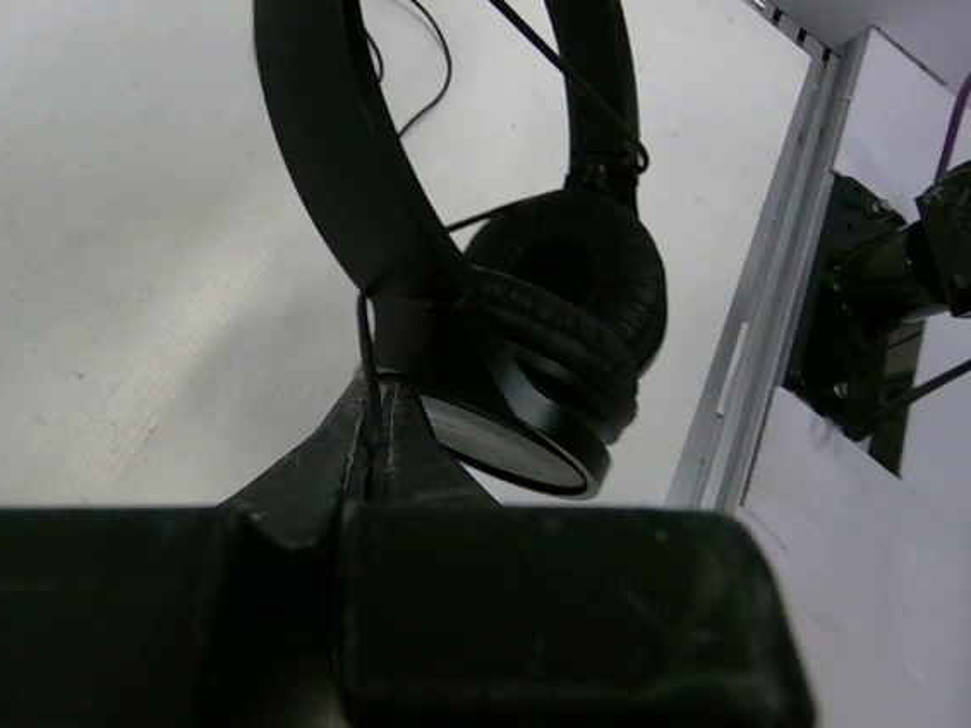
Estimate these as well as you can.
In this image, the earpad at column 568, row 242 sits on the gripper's right.
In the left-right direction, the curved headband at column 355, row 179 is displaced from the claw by 0.5 cm to the left.
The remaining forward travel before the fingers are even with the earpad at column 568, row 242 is 7.0 cm.
